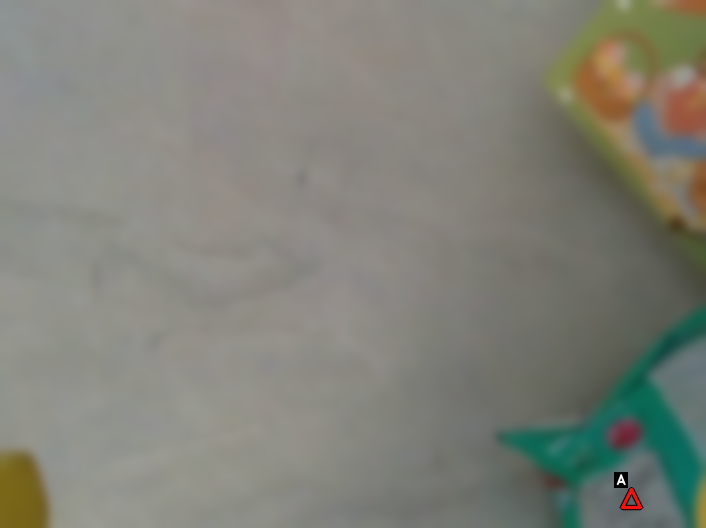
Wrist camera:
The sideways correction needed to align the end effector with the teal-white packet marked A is 11 centimetres right.
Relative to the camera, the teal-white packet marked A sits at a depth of 27 centimetres.
